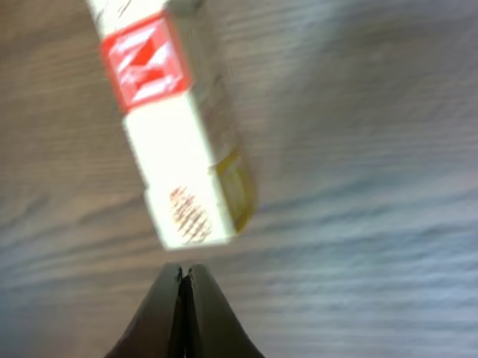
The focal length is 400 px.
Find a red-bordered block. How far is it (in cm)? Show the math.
Position in the image: (147, 69)
Edges: (132, 25), (158, 99)
Size in the image = √((158 - 132)² + (99 - 25)²) = 78 px
Actual size ≈ 2.9 cm
Depth = focal length · actual size / size in the image = 400 · 2.9 / 78 = 14.9 cm
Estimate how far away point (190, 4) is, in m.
0.164
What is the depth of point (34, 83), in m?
0.214
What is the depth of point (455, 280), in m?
0.150
